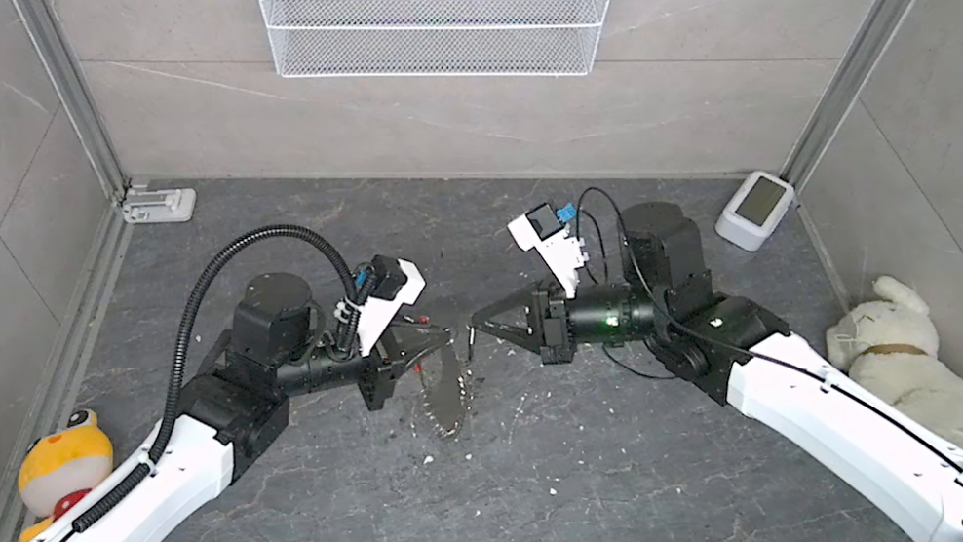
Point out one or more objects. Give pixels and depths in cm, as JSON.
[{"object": "white digital timer device", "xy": [748, 219], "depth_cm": 112.5}, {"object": "yellow plush duck toy", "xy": [59, 465], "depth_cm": 83.1}, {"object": "white wire mesh basket", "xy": [356, 19], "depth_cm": 90.4}]
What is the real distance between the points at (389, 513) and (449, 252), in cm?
42.0
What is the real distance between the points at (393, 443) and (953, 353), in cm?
74.1
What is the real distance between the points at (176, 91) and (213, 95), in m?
0.057
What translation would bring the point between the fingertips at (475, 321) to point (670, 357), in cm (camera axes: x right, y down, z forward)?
15.6, 1.6, -12.5
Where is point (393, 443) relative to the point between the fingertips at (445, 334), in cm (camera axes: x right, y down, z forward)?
-6.3, 16.7, 19.1
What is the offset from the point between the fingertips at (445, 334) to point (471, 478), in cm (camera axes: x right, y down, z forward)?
3.7, 20.3, 16.1
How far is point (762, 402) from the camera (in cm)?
54.9
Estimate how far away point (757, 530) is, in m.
0.858
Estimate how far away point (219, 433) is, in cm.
56.1
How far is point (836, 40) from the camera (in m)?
1.065
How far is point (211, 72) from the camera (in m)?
1.100
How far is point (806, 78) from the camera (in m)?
1.121
